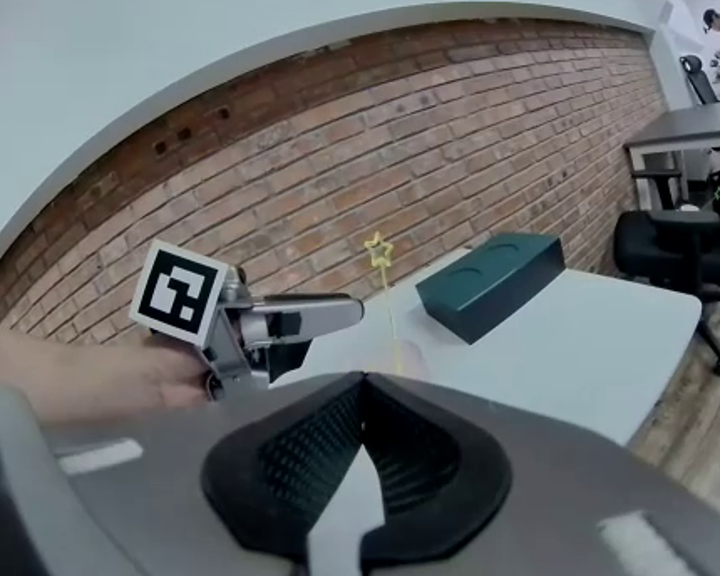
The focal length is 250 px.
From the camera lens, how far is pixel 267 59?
43.8 cm

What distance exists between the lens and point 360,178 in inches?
24.50

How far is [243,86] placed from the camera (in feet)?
1.621

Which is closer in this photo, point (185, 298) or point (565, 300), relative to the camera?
point (185, 298)

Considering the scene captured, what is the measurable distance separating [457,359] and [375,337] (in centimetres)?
20.0

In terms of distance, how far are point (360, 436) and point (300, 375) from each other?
0.449 metres

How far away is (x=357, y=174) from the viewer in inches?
24.35

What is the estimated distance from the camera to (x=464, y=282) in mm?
407

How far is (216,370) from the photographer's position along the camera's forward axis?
0.177m

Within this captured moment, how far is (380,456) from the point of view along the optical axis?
10.0cm

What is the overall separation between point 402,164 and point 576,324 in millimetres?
556

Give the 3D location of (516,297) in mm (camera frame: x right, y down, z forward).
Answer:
(252, 20, 370)

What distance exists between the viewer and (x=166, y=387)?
180mm

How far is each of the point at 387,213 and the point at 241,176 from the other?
39.5 centimetres

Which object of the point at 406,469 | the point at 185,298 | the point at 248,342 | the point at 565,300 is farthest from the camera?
the point at 565,300

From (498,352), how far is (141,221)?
2.754ft

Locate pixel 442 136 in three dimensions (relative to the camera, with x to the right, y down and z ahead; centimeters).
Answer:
(24.4, -43.8, 63.3)

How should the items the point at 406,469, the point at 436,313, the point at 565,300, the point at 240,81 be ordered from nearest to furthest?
the point at 406,469, the point at 565,300, the point at 436,313, the point at 240,81

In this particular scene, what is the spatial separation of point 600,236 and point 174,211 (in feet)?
5.366

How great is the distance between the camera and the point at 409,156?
2.070 ft

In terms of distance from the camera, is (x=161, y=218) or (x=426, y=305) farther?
(x=161, y=218)

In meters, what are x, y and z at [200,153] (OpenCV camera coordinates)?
(-0.411, -0.329, 0.522)

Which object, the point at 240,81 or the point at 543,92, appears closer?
the point at 240,81
